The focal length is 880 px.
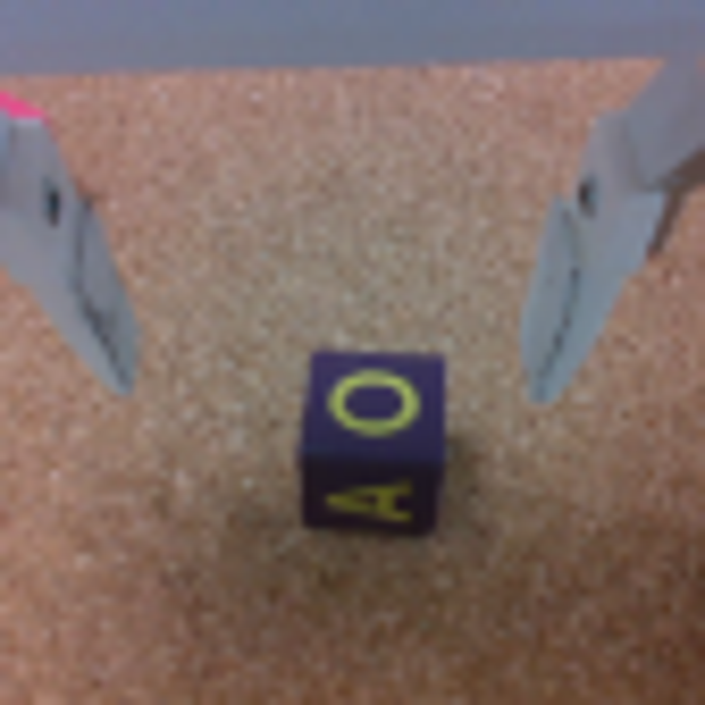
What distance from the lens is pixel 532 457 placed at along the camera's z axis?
24.8cm

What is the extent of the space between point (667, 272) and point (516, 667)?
14.7 centimetres

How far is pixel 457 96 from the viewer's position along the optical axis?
0.35m

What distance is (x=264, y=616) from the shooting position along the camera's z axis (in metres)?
0.22

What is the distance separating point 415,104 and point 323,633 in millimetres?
217

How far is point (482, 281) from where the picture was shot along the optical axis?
291 mm

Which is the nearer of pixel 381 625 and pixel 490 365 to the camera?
pixel 381 625

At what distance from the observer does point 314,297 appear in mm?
284

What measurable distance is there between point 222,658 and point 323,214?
6.22 inches

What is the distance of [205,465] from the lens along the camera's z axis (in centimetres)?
24.4

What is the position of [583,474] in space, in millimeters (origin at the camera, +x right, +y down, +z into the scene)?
(61, 33, 245)

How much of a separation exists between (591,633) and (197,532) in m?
0.10

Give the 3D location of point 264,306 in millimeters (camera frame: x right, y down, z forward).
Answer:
(-31, -15, 281)

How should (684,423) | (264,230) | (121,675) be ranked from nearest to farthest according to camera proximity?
1. (121,675)
2. (684,423)
3. (264,230)

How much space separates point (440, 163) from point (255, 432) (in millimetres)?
135

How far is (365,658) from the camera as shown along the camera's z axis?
8.34 inches

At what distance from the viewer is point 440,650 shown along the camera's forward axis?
0.21m

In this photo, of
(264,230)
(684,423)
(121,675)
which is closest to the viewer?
(121,675)

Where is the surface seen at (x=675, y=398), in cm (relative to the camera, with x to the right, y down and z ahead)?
(9.3, 1.3, 26.2)

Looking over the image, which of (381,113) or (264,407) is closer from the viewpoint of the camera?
(264,407)

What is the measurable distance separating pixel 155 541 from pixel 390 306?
10.4 centimetres

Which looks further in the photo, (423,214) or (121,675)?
(423,214)

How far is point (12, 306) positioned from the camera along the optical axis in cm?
28.0
